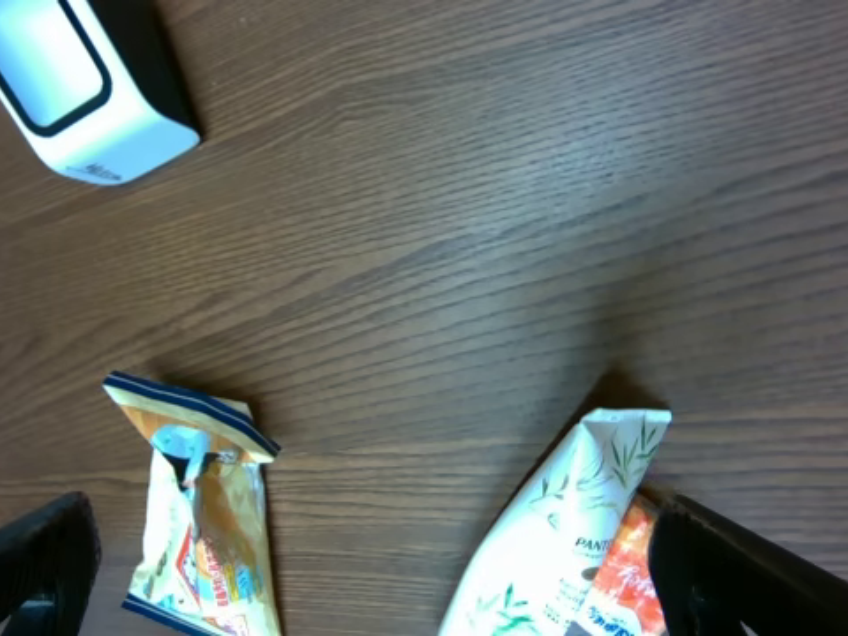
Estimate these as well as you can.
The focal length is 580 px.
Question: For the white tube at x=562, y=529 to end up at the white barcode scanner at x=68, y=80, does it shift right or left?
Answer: left

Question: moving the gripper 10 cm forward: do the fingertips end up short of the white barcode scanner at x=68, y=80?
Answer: yes

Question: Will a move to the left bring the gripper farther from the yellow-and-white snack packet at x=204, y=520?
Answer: no

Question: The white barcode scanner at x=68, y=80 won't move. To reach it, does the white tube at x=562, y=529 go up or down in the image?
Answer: up

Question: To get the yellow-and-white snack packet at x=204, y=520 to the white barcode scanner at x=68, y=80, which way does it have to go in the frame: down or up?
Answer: up

